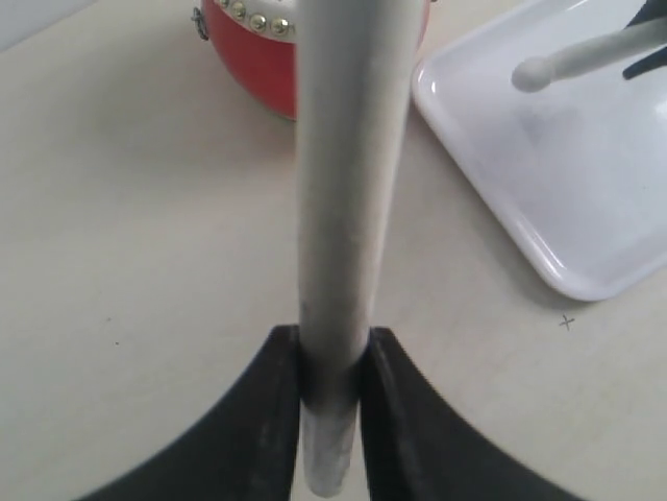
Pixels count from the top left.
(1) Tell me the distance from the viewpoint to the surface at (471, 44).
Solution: 14.3 in from the camera.
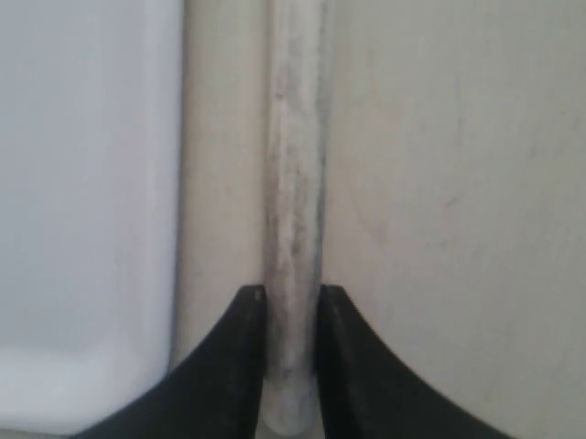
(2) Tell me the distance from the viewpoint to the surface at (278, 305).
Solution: 4.4 in from the camera.
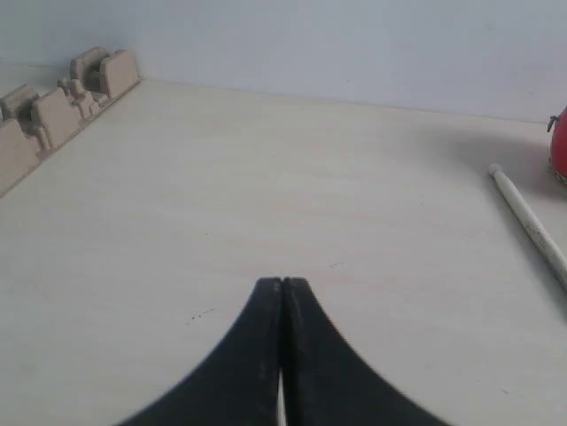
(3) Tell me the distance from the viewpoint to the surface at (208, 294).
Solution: 13.5 in from the camera.
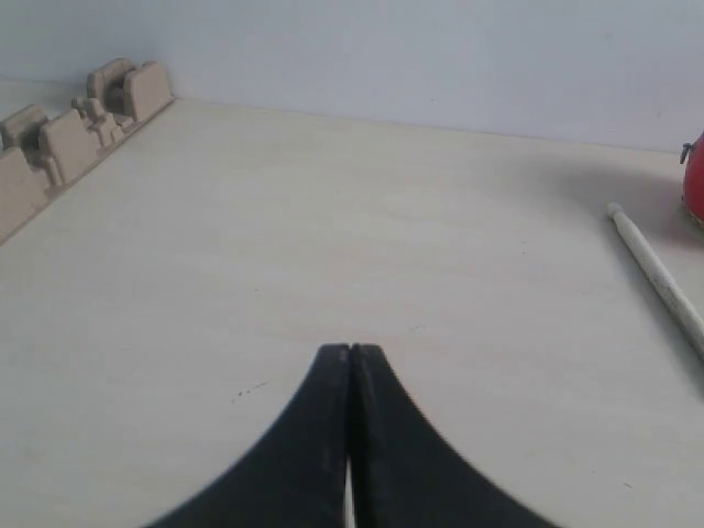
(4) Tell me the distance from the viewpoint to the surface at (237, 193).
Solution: 20.3 in from the camera.
